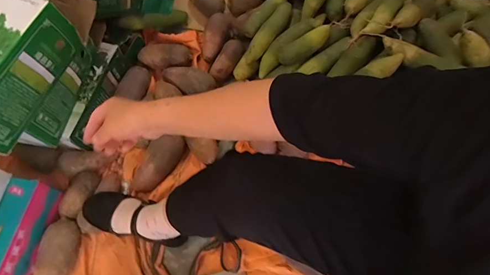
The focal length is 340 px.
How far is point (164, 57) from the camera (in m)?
0.953
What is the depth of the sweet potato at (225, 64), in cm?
97.6
